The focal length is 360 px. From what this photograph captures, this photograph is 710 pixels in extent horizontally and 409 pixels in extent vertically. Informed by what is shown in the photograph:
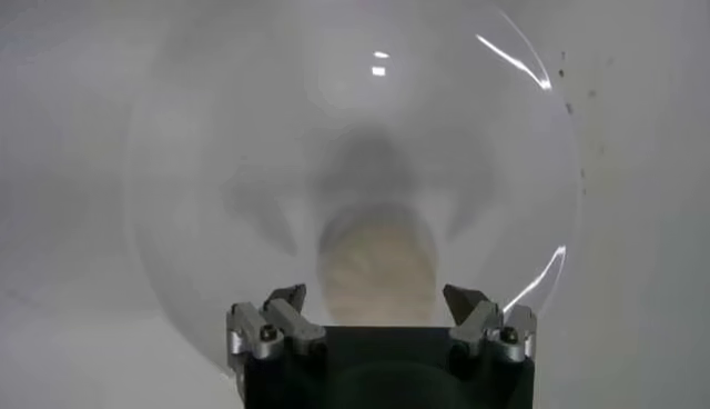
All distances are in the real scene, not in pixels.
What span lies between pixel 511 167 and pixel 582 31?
13.4 centimetres

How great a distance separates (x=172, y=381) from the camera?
249 mm

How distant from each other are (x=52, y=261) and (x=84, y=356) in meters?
0.07

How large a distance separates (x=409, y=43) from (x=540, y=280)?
21.0 cm

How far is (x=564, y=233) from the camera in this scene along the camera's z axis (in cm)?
29.0

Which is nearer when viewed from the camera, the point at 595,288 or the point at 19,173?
the point at 19,173

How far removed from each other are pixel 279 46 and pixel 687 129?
0.35 meters

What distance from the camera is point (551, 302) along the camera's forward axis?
286mm

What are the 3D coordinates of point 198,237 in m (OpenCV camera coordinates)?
(-0.111, 0.021, 0.250)

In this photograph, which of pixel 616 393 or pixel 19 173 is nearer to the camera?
pixel 19 173

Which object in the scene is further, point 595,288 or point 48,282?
point 595,288

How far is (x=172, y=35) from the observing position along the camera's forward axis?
26.2 cm

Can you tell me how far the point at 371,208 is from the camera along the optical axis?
27.1 centimetres

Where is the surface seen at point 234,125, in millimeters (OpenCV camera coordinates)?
(-89, -58, 258)

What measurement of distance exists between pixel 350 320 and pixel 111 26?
0.890 ft

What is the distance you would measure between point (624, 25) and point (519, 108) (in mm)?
128

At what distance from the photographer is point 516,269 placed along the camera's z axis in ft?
0.93

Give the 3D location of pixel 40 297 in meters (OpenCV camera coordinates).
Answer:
(-0.214, 0.061, 0.241)

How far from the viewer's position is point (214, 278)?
25.0cm

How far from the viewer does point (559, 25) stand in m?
0.30

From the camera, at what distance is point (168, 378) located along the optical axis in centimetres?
24.9
